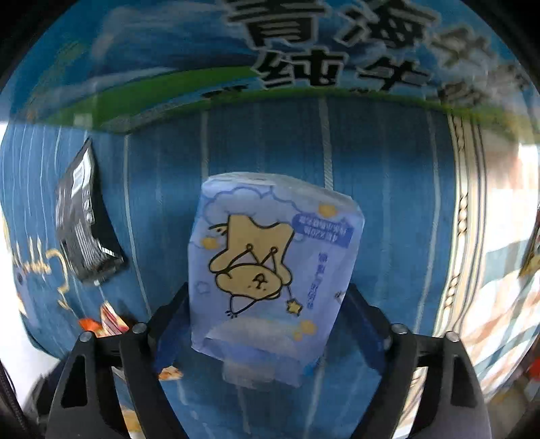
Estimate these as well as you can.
Along the viewing direction, how far away is the spot at 257,365? Round it.
about 3 inches

Which is further into the scene, the spot at 281,262 or the spot at 117,187?
the spot at 117,187

I'd like the distance from the camera to the spot at 183,223. Round it.
about 5 inches

Depth estimate for the spot at 241,372, please. Round it.
about 4 inches

Say which is more distant from the camera: the spot at 379,262 or the spot at 329,261.
the spot at 379,262

Judging from the image, how far is the spot at 379,262 from the spot at 329,261? Round it.
about 2 inches

